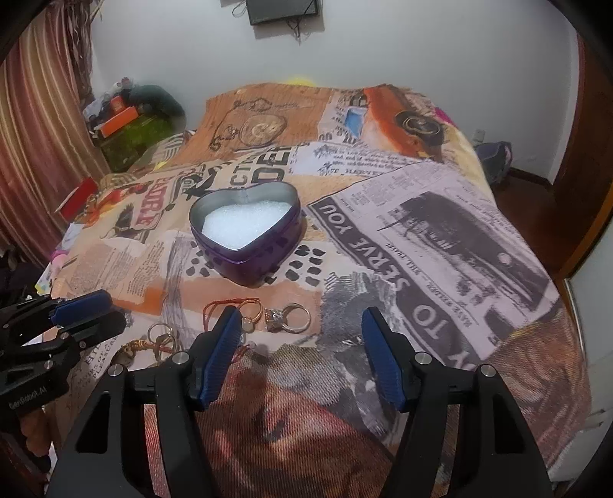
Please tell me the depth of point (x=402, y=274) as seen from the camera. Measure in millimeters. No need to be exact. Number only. 160
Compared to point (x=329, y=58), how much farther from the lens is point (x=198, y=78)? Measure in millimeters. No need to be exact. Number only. 164
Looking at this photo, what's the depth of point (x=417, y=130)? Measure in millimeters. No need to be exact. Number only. 507
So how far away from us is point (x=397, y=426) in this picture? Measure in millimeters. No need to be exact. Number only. 92
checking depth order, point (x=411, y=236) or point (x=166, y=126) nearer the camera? point (x=411, y=236)
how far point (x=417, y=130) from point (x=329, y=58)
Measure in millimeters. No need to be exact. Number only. 943
